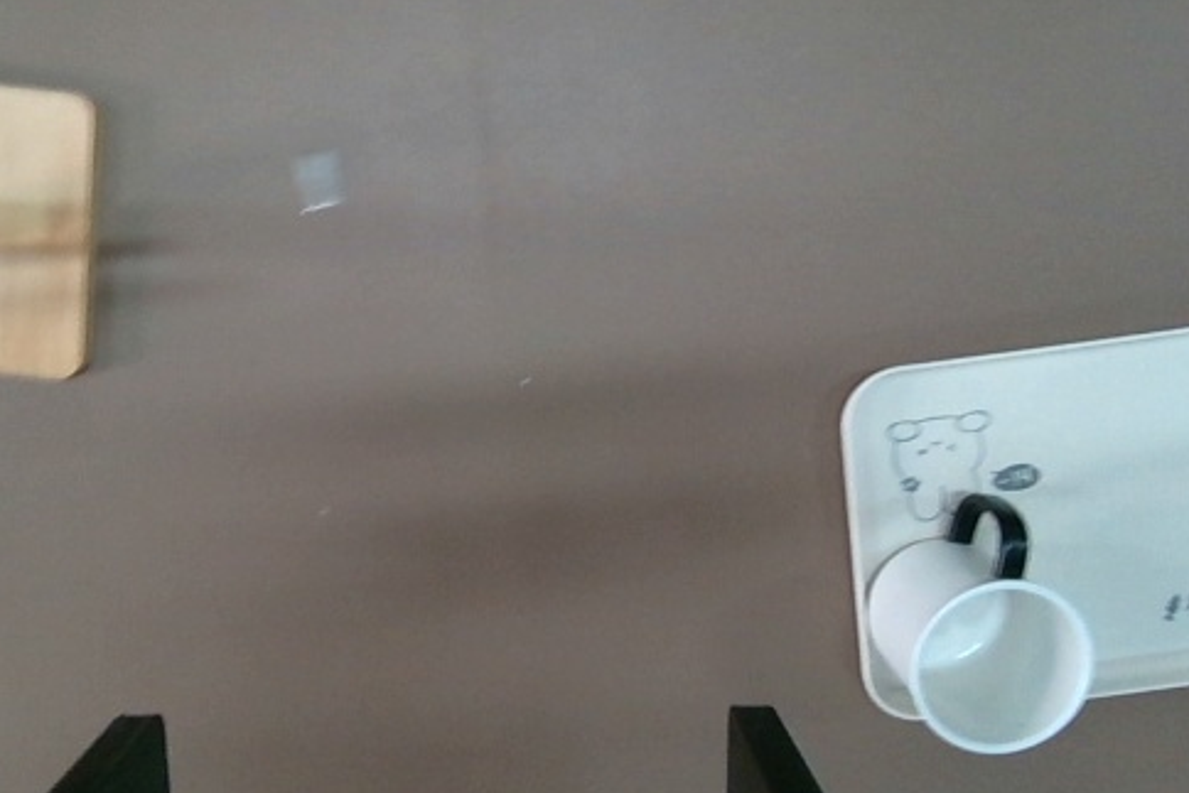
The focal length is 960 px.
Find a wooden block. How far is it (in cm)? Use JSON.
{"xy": [1, 148], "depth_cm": 52.5}
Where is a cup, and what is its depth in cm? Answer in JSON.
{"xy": [993, 656], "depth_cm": 54.0}
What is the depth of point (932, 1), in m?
0.518
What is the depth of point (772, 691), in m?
0.577
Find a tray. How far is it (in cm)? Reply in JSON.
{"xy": [1141, 448], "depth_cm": 55.3}
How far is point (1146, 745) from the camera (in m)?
0.582
